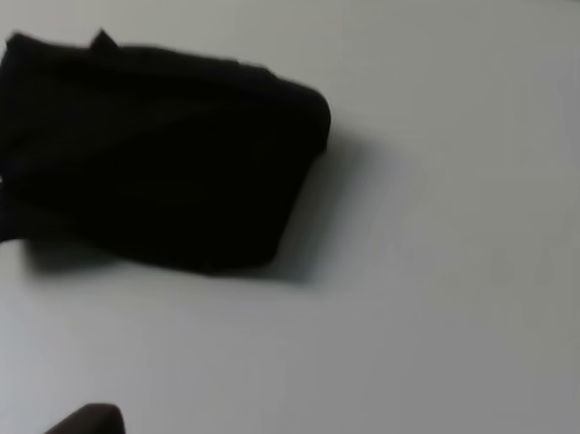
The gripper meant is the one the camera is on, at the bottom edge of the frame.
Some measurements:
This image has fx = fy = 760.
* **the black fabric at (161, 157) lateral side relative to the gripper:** left
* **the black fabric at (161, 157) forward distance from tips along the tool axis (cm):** 34.0
